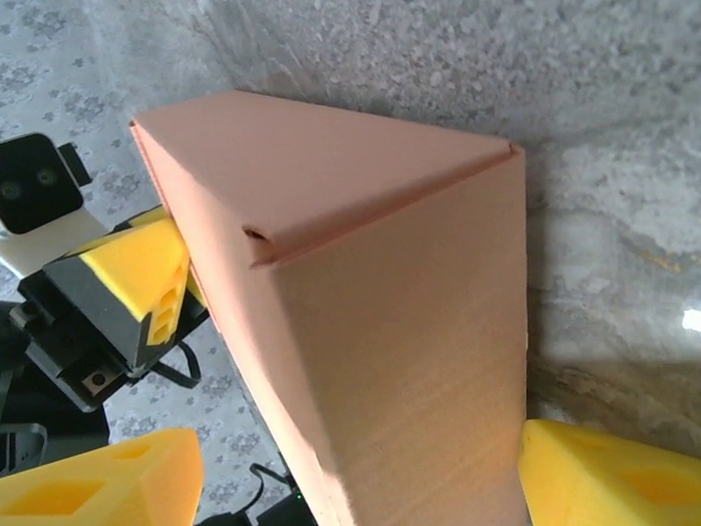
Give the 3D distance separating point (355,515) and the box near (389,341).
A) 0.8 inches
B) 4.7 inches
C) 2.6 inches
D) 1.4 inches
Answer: D)
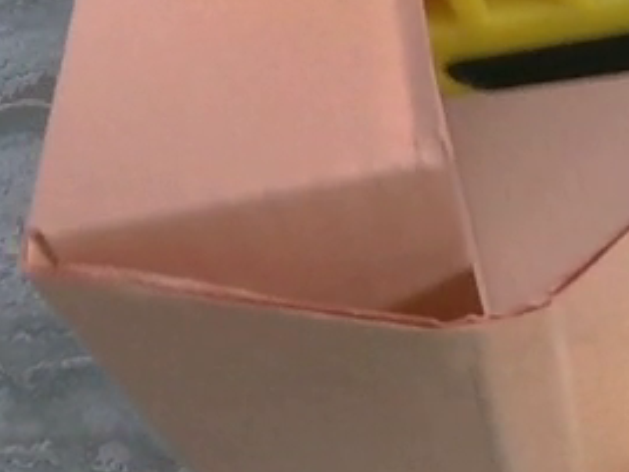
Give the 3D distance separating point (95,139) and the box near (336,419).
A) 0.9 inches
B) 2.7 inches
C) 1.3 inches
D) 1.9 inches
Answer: C)
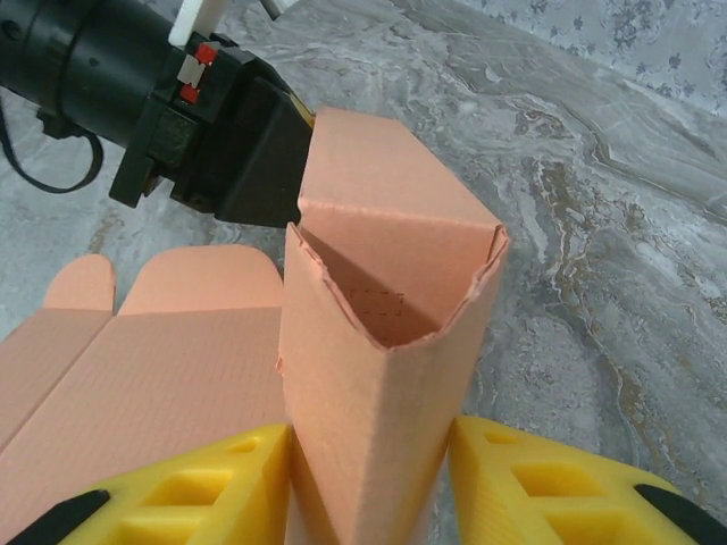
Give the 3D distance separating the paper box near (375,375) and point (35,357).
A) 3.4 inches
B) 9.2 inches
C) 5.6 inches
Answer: B)
